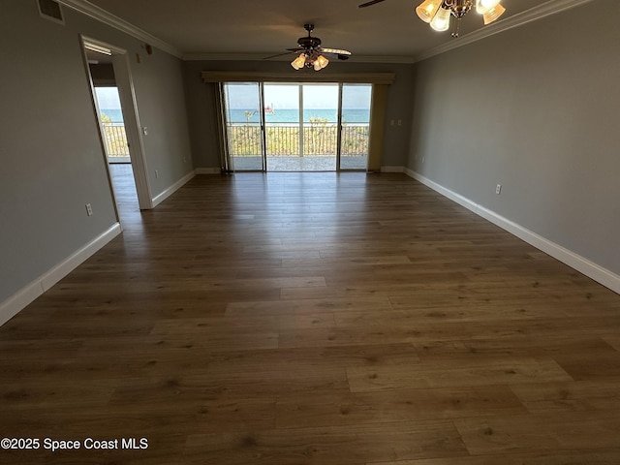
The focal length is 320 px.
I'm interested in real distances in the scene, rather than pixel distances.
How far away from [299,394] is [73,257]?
251 cm

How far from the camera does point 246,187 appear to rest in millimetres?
5820

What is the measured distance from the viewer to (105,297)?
2.43 metres

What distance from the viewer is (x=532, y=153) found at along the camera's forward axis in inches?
133

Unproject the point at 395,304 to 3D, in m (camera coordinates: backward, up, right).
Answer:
(-2.33, -0.53, 0.63)

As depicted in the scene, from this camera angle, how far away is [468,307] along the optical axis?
2299mm

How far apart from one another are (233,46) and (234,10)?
7.59 feet

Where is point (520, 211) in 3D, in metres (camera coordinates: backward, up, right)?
(-3.56, 0.24, 2.38)

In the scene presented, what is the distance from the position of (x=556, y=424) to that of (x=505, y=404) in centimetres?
20

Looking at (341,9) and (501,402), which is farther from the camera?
(341,9)

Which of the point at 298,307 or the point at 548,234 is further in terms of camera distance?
the point at 548,234

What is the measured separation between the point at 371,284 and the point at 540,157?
7.62 feet

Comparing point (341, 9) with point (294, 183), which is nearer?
point (341, 9)

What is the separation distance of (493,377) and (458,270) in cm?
126

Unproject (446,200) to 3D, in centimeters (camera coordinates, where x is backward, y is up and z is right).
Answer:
(-510, 52, 220)

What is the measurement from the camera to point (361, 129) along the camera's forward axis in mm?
7379

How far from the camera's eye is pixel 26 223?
2.36 meters

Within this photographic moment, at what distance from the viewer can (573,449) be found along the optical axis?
1.34 metres

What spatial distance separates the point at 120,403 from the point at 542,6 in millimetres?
4660

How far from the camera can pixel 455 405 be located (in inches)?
60.4

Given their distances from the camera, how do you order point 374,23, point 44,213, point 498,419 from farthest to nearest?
point 374,23 → point 44,213 → point 498,419

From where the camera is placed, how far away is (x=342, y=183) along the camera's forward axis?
6.13 meters

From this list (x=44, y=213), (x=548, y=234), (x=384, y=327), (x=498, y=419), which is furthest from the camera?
(x=548, y=234)
